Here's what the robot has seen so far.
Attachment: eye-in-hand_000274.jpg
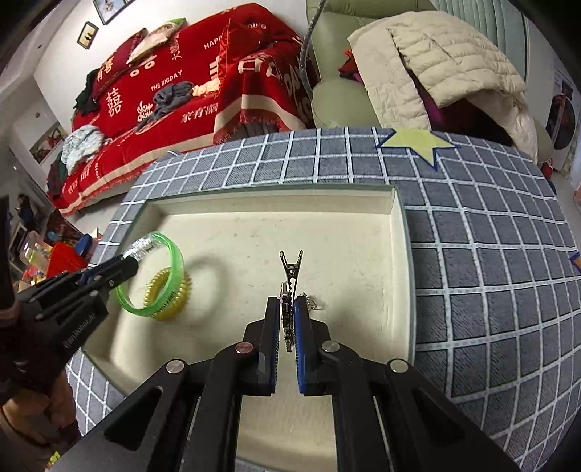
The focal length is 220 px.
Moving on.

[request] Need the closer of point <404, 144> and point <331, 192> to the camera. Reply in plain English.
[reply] Point <331, 192> is the nearer one.
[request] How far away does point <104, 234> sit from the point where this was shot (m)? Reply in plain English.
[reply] The depth is 0.294 m.
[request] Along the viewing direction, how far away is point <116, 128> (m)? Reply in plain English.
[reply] Looks like 1.302 m.
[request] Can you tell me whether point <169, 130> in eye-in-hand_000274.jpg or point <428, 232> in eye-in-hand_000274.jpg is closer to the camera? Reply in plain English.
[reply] point <428, 232> in eye-in-hand_000274.jpg
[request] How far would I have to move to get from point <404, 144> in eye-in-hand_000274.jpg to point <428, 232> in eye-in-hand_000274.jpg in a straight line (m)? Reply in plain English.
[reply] Roughly 0.141 m in a straight line.
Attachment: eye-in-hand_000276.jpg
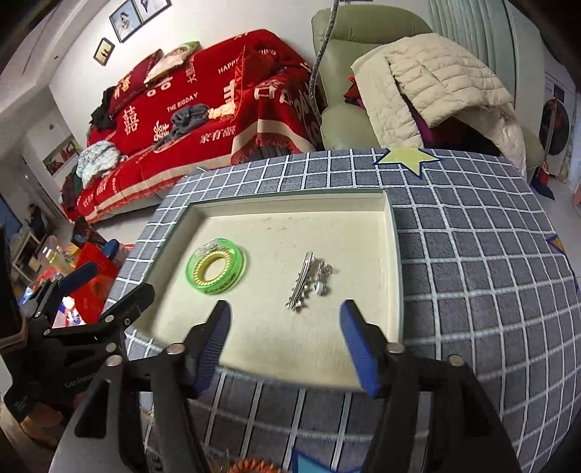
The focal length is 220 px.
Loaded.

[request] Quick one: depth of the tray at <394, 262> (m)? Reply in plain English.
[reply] That's 0.190 m.
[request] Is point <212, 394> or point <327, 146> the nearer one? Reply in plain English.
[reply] Point <212, 394> is closest.
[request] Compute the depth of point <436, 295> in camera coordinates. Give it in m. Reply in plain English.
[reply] Estimated at 0.177 m.
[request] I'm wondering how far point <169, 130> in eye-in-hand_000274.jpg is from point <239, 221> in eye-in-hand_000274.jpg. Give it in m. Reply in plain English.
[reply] The distance is about 0.962 m.
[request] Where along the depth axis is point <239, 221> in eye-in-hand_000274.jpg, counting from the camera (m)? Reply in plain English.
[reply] The depth is 0.225 m.
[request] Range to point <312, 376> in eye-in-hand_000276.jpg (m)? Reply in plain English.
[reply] I'd say 0.168 m.
